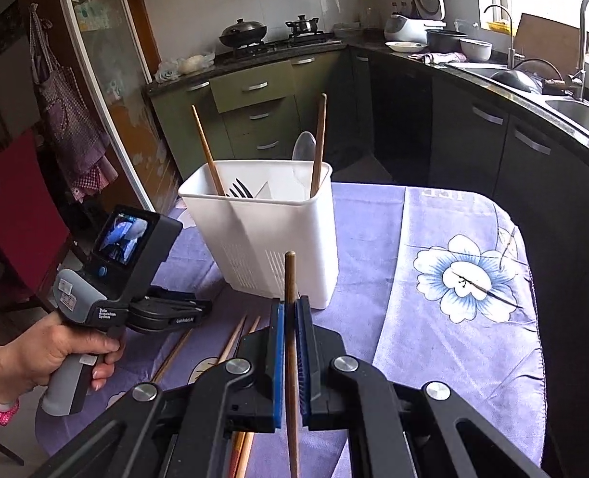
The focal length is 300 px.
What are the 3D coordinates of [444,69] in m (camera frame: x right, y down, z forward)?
(0.531, -0.593, 0.817)

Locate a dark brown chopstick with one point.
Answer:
[289,275]

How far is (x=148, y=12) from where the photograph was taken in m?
1.528

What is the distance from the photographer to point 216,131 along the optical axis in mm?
1780

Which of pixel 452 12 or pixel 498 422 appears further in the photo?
pixel 452 12

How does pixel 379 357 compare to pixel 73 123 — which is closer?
pixel 379 357

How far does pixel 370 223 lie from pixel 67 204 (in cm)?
244.5

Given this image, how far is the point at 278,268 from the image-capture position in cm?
30.5

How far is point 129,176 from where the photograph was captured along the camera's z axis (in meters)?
1.239

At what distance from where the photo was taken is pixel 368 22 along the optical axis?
1825 mm

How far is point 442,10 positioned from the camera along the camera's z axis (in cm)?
106.8

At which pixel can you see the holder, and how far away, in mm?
(267, 227), 261 mm

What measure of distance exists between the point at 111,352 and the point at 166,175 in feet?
5.682

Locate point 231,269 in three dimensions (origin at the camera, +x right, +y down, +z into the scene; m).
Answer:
(-0.074, 0.035, 0.342)

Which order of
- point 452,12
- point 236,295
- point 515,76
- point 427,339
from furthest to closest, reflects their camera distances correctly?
point 452,12, point 515,76, point 236,295, point 427,339

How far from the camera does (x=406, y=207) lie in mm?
440

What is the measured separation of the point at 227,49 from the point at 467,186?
1.943 meters

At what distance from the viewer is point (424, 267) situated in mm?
352

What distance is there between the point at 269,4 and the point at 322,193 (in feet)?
7.436
